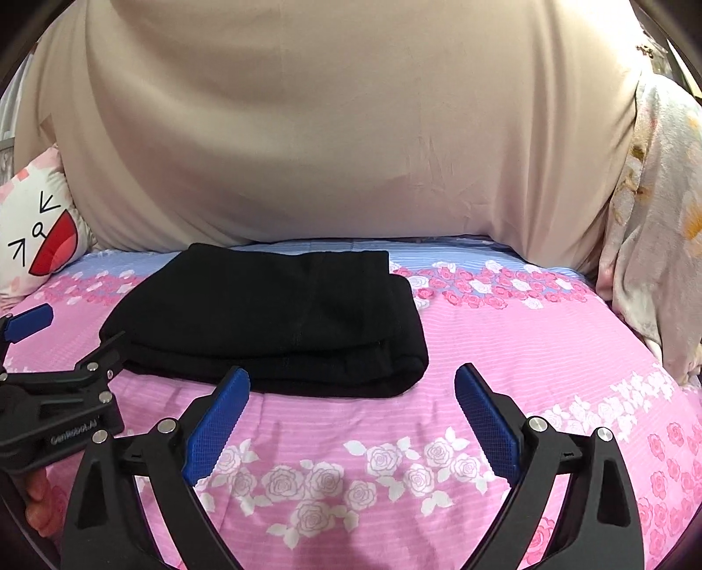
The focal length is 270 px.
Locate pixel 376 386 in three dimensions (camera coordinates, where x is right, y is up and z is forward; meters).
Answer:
(0.017, -0.071, 0.200)

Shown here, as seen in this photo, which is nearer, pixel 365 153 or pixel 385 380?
pixel 385 380

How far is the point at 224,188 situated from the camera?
360 millimetres

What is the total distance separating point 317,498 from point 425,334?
196 mm

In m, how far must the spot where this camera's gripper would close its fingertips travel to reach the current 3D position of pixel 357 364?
0.065

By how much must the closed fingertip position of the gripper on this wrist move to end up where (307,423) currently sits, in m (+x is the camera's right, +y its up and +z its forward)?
(-0.035, -0.059, 0.052)

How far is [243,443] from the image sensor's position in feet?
0.522

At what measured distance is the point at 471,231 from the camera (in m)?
0.463

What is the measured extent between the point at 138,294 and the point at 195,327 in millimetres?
117

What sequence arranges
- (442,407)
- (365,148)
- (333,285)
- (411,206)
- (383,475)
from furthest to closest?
(411,206) → (365,148) → (333,285) → (442,407) → (383,475)

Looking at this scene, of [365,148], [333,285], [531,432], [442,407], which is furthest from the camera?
[365,148]

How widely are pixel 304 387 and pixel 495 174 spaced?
0.415 m

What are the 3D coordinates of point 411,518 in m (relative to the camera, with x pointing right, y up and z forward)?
(0.034, -0.132, 0.116)

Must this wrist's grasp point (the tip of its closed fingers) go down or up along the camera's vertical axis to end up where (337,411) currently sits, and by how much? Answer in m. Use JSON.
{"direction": "down", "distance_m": 0.053}

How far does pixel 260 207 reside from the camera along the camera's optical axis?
1.287 ft

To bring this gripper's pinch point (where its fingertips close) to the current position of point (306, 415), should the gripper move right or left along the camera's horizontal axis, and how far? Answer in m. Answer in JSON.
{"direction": "left", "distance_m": 0.037}

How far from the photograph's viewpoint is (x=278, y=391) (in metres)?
0.199

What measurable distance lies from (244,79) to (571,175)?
21.50 inches

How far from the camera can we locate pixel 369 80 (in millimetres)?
273

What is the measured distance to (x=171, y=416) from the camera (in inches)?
6.45

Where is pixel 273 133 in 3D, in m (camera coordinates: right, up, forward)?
(-0.109, 0.217, 0.309)

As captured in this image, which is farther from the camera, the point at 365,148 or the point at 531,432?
the point at 365,148

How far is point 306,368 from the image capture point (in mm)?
189

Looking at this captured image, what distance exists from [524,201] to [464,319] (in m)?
0.267

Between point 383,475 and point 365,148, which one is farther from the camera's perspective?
point 365,148

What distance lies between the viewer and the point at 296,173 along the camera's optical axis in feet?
1.143

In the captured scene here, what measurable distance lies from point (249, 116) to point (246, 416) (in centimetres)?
35.9
